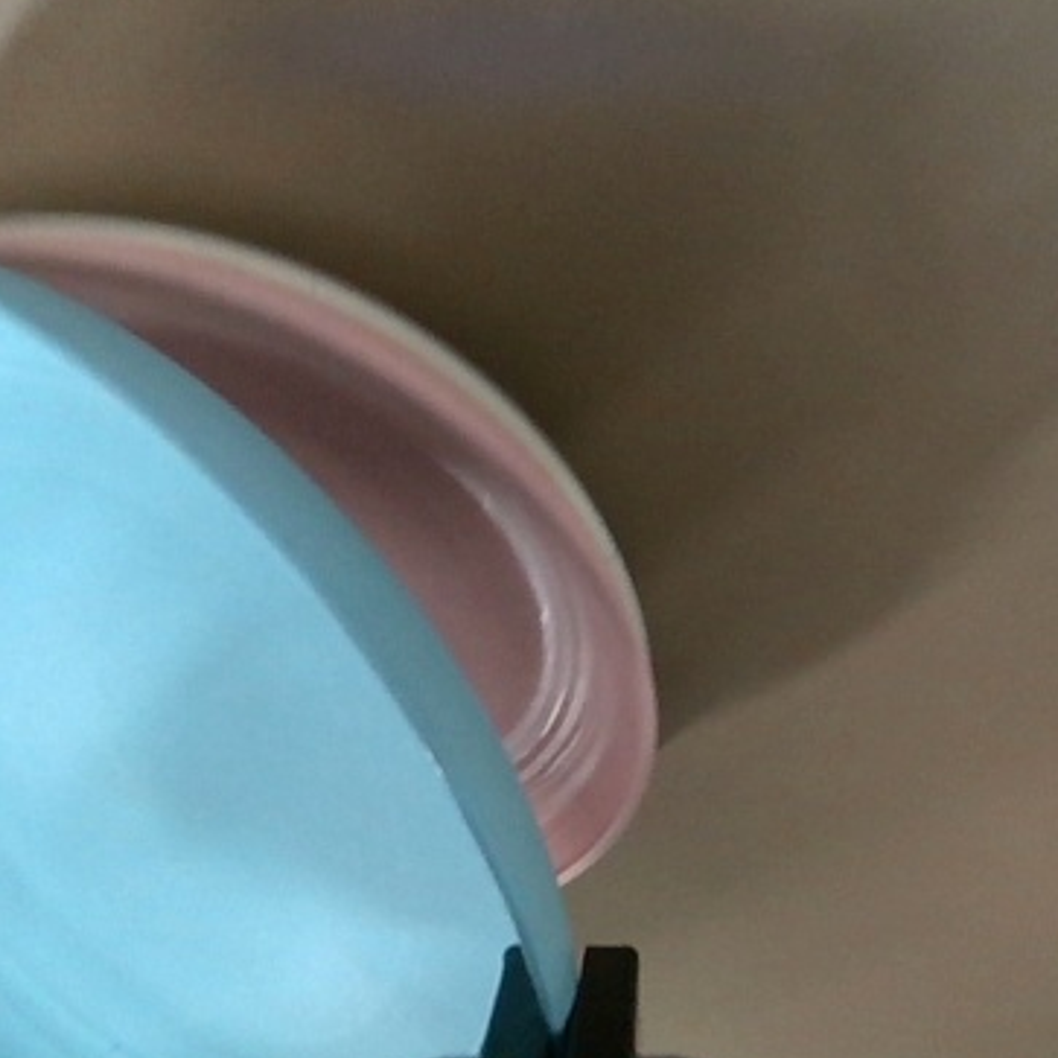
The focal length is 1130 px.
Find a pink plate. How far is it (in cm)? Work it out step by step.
Position in the image: (450, 482)
Edge pixels: (123, 220), (652, 759)
Size in pixels = √((652 - 123)² + (759 - 220)²) = 755 px
Actual size ≈ 13.7 cm
Distance = focal length · actual size / size in pixels = 1130 · 13.7 / 755 = 20.5 cm
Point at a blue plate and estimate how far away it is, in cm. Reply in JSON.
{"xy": [106, 776], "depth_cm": 18.5}
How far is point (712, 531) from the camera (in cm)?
23.3
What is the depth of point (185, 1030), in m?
0.206
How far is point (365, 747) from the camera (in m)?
0.167
